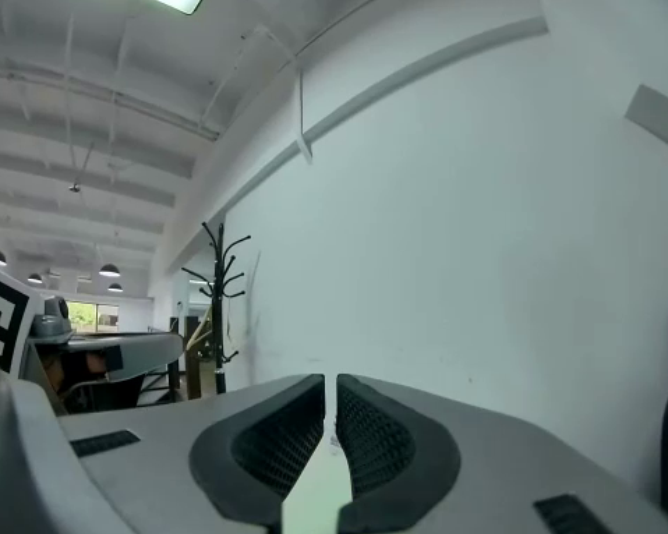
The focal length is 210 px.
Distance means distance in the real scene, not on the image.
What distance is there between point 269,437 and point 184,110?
115.57 inches

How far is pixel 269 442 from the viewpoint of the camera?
0.063 m

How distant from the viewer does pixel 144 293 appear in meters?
4.221

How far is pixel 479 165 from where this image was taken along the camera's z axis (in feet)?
1.740

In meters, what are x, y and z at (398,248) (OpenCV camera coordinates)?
(0.207, -0.059, 0.667)

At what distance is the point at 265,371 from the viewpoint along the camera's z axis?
3.294 feet

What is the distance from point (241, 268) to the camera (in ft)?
4.305

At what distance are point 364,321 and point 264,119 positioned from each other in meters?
1.635

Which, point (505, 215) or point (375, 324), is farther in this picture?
point (375, 324)

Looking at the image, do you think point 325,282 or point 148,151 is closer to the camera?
point 325,282

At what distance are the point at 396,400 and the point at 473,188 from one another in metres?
0.663

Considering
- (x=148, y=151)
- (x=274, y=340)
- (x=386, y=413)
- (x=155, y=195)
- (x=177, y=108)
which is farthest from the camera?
(x=155, y=195)

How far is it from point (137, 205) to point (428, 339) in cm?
537.0

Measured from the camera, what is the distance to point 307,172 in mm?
1021

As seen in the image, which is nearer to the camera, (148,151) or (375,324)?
(375,324)

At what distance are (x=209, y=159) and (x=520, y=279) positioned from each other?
10.051 feet

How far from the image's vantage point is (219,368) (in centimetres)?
89.4

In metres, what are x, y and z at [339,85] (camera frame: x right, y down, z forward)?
(0.036, -0.928, 0.892)

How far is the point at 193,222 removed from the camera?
226.6 centimetres

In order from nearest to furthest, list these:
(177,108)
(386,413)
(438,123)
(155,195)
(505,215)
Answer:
(386,413) → (505,215) → (438,123) → (177,108) → (155,195)

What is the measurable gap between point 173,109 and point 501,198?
2944 millimetres

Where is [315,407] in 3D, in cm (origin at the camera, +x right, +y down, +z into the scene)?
(-0.8, 6.9, 9.1)

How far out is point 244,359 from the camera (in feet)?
3.794
